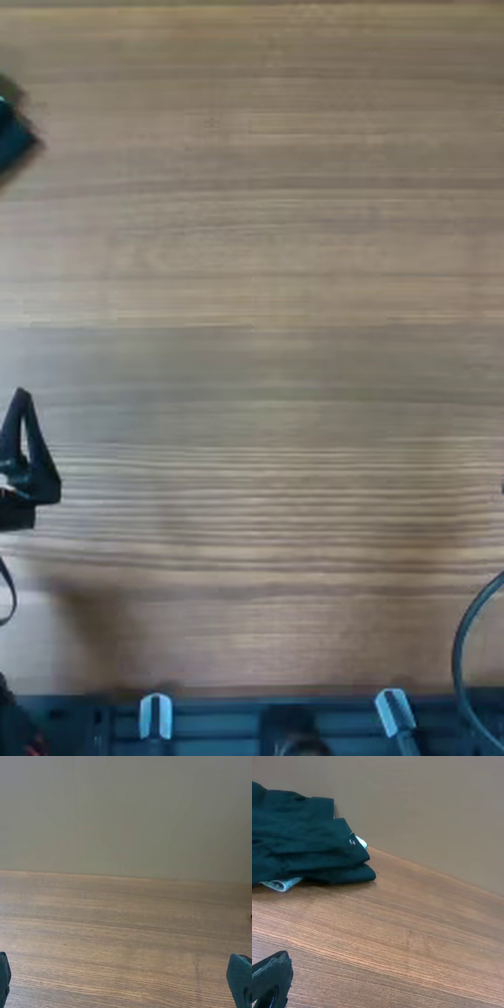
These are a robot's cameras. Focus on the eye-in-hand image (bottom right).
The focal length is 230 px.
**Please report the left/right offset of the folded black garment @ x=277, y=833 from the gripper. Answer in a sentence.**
The arm's lateral step to align the jaws with the folded black garment @ x=277, y=833 is 7.4 inches left.

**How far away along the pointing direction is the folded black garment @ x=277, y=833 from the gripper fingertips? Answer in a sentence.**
Moving straight along its axis, the tool tip reaches the level of the folded black garment @ x=277, y=833 after 10.4 inches.

